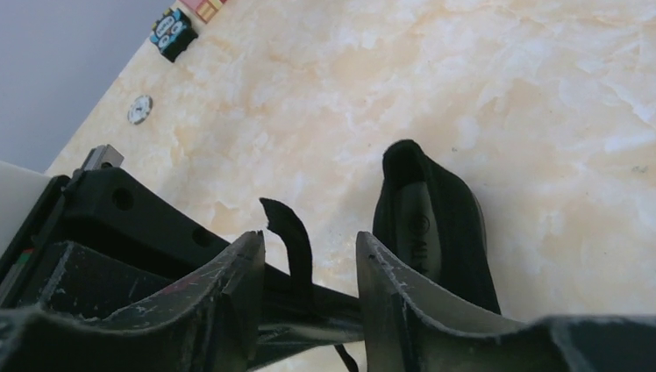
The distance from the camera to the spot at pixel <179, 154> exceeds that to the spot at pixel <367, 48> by 6.5 centimetres.
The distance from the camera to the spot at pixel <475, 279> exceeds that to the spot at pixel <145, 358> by 14.0 centimetres.
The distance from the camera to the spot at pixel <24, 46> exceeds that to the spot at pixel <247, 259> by 36.5 centimetres.
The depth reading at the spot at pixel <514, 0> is 28.5 centimetres.
